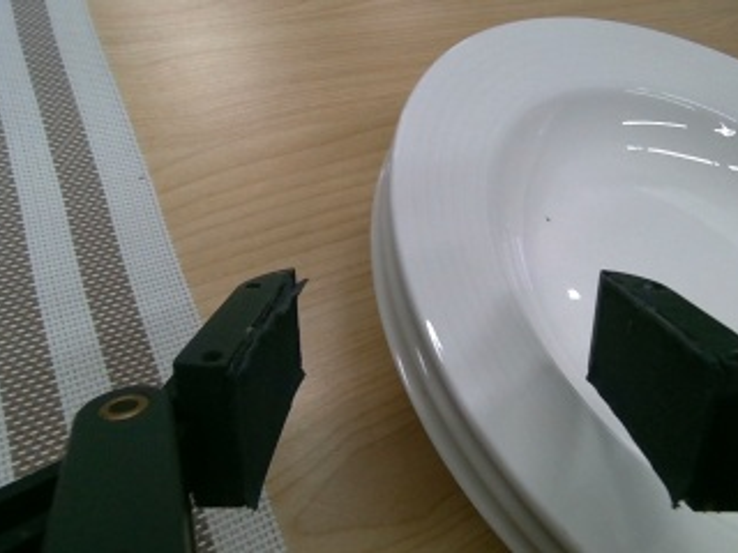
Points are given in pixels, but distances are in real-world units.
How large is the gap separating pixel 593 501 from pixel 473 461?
0.024 m

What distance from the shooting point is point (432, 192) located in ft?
0.414

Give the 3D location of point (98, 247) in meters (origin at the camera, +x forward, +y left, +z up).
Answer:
(0.153, 0.080, 0.009)

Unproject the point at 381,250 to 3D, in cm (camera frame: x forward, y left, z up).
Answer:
(12.2, -0.3, 0.6)

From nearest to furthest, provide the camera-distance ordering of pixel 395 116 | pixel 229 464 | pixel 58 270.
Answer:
pixel 229 464 < pixel 58 270 < pixel 395 116

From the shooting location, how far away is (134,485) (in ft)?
0.187

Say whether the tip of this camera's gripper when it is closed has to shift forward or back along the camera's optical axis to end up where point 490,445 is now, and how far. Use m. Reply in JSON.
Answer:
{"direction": "back", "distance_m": 0.018}

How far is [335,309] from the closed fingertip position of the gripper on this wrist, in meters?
0.052

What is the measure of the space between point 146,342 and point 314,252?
2.23 inches

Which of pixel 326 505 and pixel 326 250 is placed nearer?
pixel 326 505

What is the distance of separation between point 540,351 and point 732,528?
0.045 m

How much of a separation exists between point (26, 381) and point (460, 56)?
0.493 ft

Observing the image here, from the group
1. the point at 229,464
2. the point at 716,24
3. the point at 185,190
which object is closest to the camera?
the point at 229,464

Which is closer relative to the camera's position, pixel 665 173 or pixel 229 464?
pixel 229 464

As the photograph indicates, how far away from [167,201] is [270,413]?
10.7 cm

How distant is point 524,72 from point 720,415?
0.431 feet

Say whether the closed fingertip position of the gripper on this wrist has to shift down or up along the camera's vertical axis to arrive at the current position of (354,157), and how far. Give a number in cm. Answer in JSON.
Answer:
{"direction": "up", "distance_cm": 5.3}

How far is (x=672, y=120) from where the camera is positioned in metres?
0.178

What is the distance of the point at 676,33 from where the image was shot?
0.323 metres

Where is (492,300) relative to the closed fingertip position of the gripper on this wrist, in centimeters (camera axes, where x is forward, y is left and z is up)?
(0.0, -1.1, 0.2)

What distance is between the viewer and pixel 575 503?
9.1 centimetres

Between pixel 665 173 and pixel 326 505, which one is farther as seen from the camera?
pixel 665 173

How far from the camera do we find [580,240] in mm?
164

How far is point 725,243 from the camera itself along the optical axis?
0.178 m

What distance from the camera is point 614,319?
8.6 cm

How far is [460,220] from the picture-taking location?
0.124 m

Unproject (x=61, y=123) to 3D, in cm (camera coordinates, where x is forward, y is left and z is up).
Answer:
(17.6, 10.4, 5.2)
